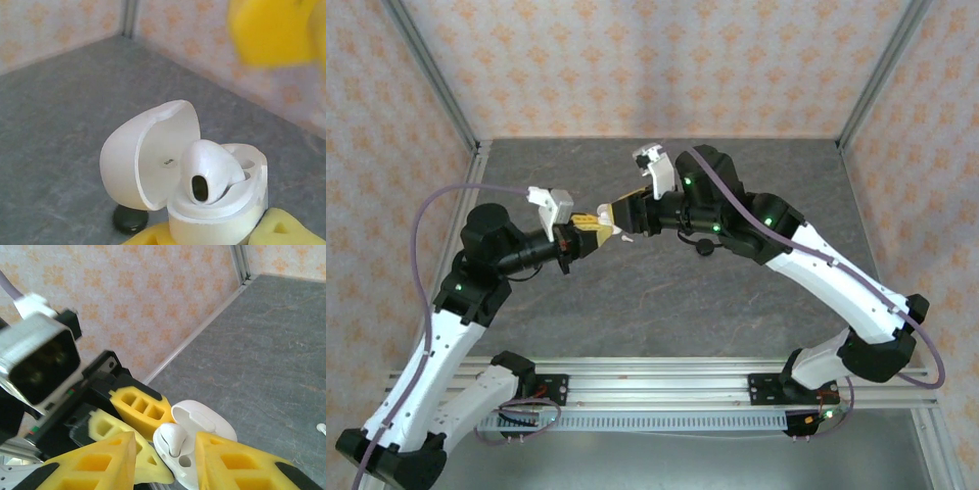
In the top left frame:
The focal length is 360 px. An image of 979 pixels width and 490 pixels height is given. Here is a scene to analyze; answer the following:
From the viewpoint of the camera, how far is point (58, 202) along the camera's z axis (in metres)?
0.525

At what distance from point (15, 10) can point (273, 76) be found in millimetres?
568

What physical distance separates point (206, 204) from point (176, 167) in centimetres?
2.2

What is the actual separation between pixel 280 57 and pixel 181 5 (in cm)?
83.5

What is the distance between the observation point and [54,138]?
2.042ft

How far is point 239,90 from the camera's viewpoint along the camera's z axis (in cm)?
89.1

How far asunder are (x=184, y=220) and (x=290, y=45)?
5.7 cm

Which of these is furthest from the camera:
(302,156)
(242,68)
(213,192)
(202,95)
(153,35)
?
(153,35)

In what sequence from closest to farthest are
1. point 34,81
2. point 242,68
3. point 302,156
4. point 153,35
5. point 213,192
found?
point 213,192, point 302,156, point 34,81, point 242,68, point 153,35

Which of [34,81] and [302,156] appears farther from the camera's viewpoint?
[34,81]

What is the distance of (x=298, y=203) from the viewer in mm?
593

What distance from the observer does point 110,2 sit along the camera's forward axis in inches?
36.02

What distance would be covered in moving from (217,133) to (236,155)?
2.029ft

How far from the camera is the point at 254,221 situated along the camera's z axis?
7.9cm

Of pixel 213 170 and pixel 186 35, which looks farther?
pixel 186 35

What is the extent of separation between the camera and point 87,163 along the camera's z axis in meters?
0.591

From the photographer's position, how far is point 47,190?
538mm

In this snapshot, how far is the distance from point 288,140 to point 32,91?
1.717 ft

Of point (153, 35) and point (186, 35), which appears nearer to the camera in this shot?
point (186, 35)

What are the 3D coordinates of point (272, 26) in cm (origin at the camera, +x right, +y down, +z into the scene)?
(3.0, -2.6, 9.4)

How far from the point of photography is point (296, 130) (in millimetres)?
764

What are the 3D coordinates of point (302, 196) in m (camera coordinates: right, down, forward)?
(0.246, 0.132, 0.609)

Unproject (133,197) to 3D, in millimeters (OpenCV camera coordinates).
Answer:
(-6, 16, 81)
